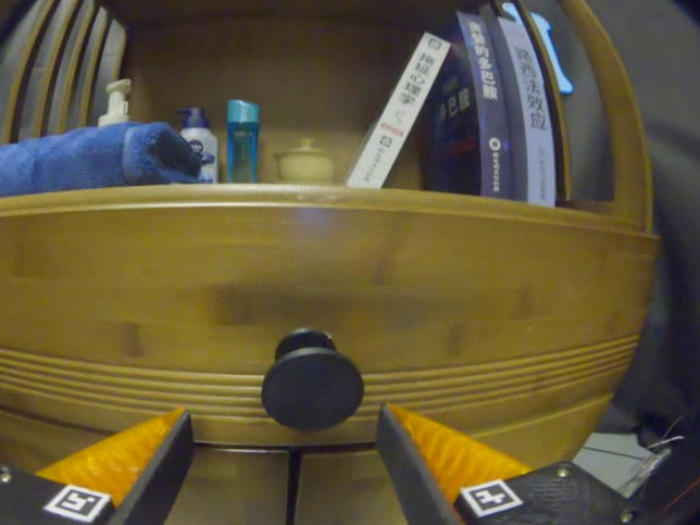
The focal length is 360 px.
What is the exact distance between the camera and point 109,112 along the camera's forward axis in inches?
13.23

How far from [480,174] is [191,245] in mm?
284

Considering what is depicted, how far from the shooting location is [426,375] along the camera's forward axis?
0.176 meters

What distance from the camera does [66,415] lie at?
0.131 meters

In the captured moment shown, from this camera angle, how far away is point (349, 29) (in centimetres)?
47.3

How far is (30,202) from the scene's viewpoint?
124mm

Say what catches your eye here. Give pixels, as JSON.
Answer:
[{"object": "cabinet", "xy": [279, 517]}]

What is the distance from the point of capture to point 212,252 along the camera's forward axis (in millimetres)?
145

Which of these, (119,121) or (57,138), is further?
(119,121)

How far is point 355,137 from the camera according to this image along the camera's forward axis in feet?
1.656

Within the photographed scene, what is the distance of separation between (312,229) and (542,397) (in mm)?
190

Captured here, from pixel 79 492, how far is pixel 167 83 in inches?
22.89

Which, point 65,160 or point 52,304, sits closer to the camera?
point 52,304

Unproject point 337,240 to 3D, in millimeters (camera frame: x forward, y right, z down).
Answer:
(156, -5, -11)

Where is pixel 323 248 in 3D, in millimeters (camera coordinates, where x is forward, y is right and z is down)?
(156, -11, -7)

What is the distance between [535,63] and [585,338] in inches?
11.95

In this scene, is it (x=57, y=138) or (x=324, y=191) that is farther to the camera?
(x=57, y=138)

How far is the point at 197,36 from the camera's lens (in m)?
0.424
